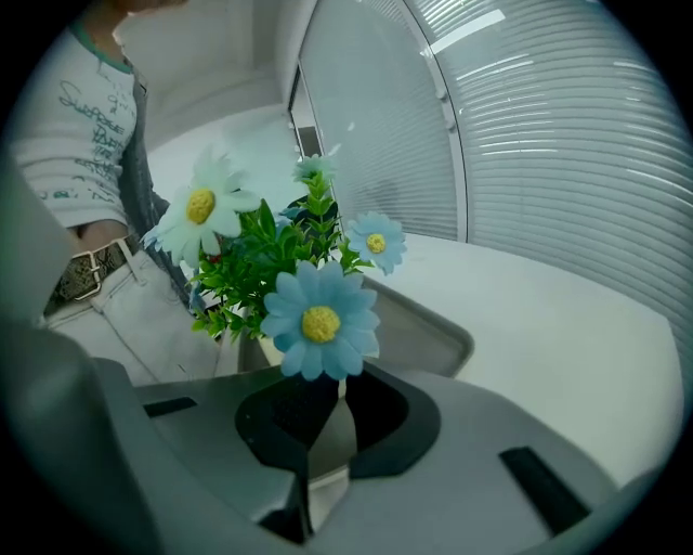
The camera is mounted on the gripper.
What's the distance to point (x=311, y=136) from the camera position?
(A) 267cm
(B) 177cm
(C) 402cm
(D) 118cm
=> B
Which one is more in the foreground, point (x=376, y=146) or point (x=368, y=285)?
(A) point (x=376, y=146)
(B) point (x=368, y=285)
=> B
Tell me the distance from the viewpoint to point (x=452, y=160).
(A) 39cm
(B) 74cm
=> A
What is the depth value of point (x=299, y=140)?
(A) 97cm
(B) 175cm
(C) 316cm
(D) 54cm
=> B
